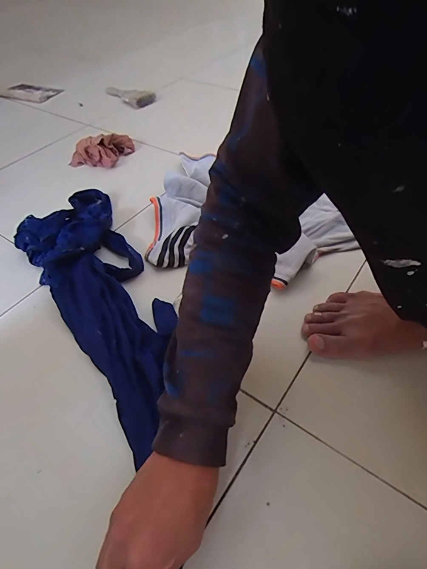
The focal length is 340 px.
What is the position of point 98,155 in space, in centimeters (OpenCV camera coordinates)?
(-25.3, -28.5, 75.4)

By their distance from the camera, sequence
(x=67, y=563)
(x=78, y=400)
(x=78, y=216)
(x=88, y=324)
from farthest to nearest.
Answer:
(x=78, y=216)
(x=88, y=324)
(x=78, y=400)
(x=67, y=563)

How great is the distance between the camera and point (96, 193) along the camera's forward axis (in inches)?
26.10

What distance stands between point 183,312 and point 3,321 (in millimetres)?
322

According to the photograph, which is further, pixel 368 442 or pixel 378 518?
pixel 368 442

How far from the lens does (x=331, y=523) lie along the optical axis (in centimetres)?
32.3

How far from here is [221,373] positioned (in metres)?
0.306

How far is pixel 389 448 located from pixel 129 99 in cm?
104.7

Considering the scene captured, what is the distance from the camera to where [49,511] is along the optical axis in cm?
34.3

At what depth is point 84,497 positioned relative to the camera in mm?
351

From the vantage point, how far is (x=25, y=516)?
1.116 ft

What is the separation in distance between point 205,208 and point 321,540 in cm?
33.2

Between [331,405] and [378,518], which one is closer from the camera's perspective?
[378,518]

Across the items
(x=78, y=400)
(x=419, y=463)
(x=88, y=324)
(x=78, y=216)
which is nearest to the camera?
(x=419, y=463)

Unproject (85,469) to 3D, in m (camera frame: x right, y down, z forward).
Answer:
(-0.138, 0.199, 0.368)

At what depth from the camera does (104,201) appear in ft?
2.177

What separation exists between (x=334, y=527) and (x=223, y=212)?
12.30 inches

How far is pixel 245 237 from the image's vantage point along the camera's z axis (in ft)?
1.028

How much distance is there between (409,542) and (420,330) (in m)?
0.208

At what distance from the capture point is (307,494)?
33.9 centimetres

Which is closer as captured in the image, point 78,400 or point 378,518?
point 378,518

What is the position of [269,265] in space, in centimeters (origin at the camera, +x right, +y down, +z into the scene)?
(5.7, -1.9, 34.3)

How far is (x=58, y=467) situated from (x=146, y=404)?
0.111m
